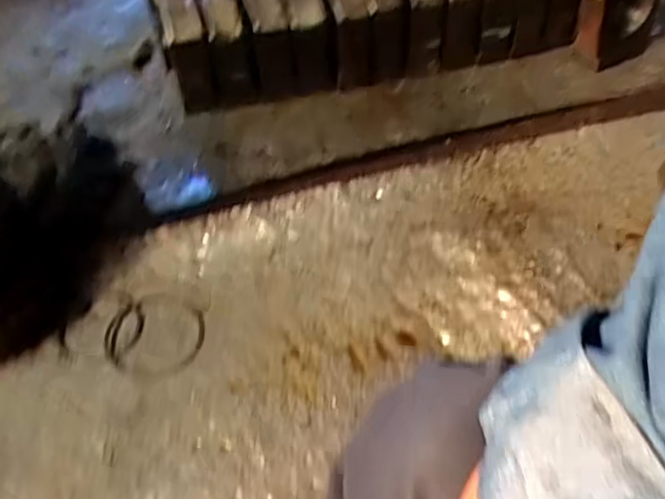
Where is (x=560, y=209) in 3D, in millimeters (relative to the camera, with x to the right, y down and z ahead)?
(366, -64, 1104)

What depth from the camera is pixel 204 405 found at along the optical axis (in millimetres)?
935

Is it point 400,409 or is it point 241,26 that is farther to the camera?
point 241,26

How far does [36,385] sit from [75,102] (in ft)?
2.47

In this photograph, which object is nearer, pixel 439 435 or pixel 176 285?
pixel 439 435

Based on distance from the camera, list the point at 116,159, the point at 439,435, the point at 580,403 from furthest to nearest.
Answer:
the point at 116,159 > the point at 439,435 > the point at 580,403

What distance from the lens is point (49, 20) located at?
5.715 feet

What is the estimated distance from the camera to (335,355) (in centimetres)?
99.9

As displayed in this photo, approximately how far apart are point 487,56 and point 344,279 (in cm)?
63.3

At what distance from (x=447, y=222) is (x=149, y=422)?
0.53 m

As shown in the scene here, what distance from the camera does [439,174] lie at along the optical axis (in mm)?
1121

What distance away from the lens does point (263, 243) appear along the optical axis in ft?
3.51

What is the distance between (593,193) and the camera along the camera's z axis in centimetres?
112.2

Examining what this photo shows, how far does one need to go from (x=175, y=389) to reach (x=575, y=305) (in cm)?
57.5

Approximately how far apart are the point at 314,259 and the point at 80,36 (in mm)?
1029

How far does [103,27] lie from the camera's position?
1703 millimetres

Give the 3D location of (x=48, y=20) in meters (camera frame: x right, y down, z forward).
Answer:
(-0.687, -0.554, 1.746)

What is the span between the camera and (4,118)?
143.4cm

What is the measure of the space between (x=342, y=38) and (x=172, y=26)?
1.021 feet

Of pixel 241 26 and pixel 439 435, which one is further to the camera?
pixel 241 26

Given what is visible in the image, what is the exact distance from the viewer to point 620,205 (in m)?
1.11

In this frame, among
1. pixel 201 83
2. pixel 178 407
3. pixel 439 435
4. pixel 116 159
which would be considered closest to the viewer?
pixel 439 435

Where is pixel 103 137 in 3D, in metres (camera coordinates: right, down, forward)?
(-0.419, -0.204, 1.308)
